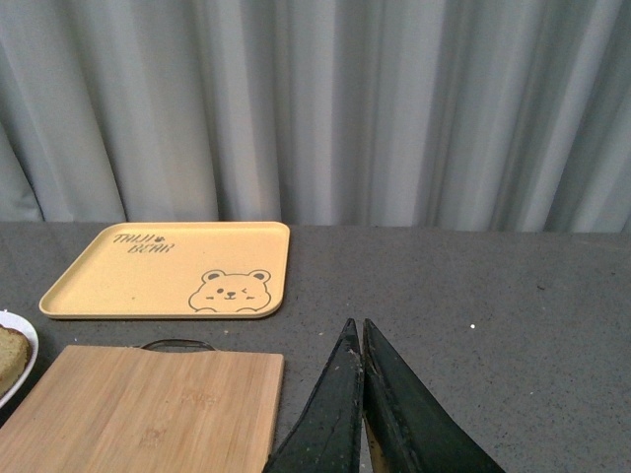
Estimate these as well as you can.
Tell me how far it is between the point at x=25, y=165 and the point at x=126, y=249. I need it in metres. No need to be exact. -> Straight line: 0.24 metres.
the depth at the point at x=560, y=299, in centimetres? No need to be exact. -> Roughly 52 centimetres from the viewpoint.
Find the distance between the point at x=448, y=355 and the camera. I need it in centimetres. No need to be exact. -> The depth is 44 centimetres.
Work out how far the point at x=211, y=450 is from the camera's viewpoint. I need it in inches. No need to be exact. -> Estimated at 13 inches.
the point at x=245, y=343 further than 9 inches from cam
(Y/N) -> Y
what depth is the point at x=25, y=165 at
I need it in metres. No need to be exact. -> The depth is 0.67 metres.
